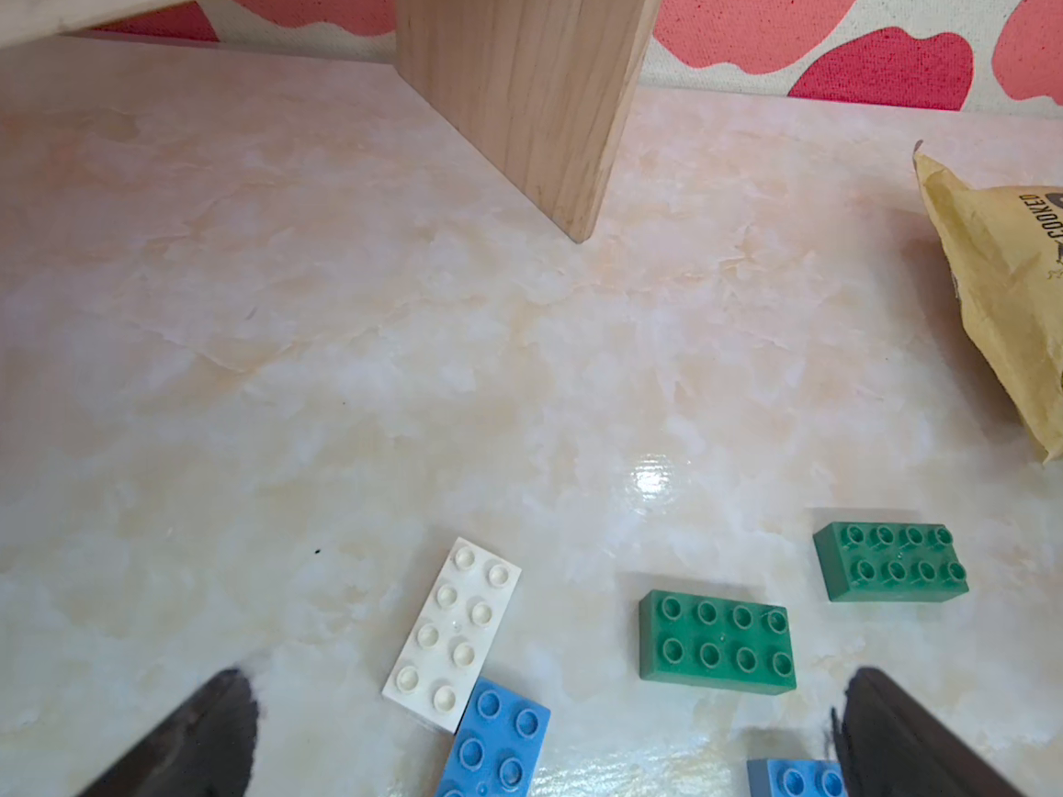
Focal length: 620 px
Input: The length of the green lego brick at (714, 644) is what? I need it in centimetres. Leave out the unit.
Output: 6.5
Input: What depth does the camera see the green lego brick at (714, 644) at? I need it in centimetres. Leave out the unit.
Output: 26.3
